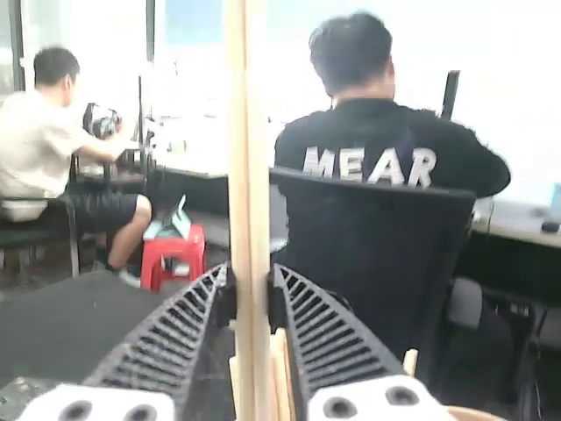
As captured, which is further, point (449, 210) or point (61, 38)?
point (61, 38)

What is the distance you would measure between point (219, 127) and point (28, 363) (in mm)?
2292

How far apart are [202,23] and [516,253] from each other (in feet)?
7.590

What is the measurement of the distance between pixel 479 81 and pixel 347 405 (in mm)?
2055

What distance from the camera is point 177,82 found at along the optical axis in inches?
109.99

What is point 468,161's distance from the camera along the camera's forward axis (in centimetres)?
71.2

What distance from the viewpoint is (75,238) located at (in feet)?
5.930

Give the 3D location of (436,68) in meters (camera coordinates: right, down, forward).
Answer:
(0.761, -0.648, 1.887)

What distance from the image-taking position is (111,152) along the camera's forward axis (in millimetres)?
1851

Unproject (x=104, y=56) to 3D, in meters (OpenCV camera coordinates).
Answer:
(-1.199, -1.048, 2.803)

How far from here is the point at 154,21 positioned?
2785 mm

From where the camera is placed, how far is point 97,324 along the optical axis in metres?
0.524

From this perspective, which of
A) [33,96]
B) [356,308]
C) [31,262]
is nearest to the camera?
[356,308]

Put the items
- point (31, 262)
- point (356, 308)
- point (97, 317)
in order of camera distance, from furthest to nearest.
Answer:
point (31, 262) > point (356, 308) > point (97, 317)

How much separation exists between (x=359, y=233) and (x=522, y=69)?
1.547m

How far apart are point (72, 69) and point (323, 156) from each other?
53.04 inches

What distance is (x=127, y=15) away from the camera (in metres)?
2.823

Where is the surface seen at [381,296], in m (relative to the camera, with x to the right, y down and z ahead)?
(0.180, 0.153, 0.679)

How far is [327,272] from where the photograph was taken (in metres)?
0.720

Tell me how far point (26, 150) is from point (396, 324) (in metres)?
1.578

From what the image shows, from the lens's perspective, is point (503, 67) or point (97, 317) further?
point (503, 67)

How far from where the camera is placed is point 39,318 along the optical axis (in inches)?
21.01

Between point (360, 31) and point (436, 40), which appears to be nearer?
point (360, 31)
